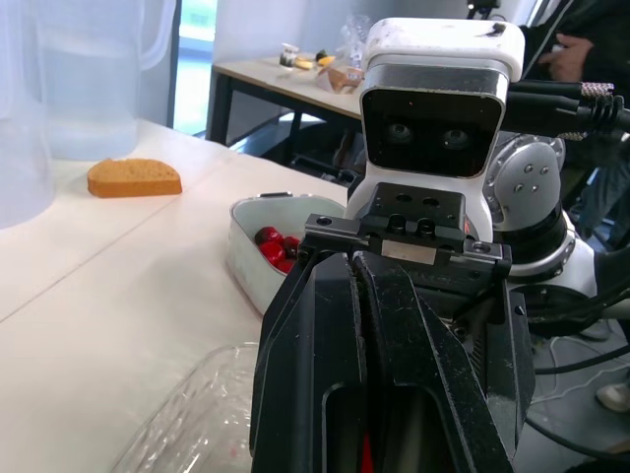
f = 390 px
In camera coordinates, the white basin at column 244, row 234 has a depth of 37.2 centimetres.
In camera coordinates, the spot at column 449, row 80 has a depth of 10.6 centimetres.
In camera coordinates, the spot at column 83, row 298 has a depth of 35.6 centimetres.
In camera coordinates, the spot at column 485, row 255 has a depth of 12.4 centimetres.
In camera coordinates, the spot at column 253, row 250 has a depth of 36.1 centimetres.
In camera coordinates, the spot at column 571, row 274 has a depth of 27.7 centimetres.
